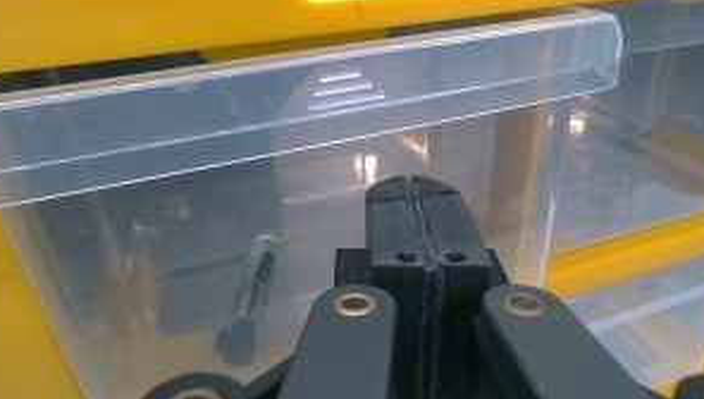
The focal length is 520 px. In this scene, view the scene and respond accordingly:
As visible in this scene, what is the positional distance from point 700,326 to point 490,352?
0.665 feet

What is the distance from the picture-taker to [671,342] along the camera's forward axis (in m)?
0.221

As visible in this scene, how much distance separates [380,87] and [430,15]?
3.4 cm

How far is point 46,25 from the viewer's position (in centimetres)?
8.1

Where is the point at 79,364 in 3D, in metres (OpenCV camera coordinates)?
(-0.059, 0.036, 0.113)

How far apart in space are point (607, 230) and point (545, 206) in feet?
0.152

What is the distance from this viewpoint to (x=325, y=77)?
0.244ft

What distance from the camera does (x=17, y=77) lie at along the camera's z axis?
0.087 m

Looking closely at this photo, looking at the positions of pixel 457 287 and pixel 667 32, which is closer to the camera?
pixel 457 287

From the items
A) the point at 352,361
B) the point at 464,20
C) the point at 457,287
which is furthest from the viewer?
the point at 464,20

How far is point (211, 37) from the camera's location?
0.291 feet

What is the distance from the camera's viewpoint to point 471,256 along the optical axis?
3.31 inches

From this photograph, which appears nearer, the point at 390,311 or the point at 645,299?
the point at 390,311

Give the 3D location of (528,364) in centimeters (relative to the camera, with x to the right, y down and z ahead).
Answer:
(2.1, 2.0, 6.2)

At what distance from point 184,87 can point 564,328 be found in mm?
60

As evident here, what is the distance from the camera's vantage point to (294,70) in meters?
0.073

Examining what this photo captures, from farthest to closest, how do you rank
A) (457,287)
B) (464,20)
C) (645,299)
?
(645,299), (464,20), (457,287)

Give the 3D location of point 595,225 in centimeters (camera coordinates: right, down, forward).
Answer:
(8.0, 0.9, 16.9)

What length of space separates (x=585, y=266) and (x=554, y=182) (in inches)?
1.66

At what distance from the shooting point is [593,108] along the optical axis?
14.6 cm

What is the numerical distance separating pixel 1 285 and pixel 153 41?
55 millimetres

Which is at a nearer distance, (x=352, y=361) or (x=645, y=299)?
(x=352, y=361)

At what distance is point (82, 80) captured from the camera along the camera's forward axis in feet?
0.298
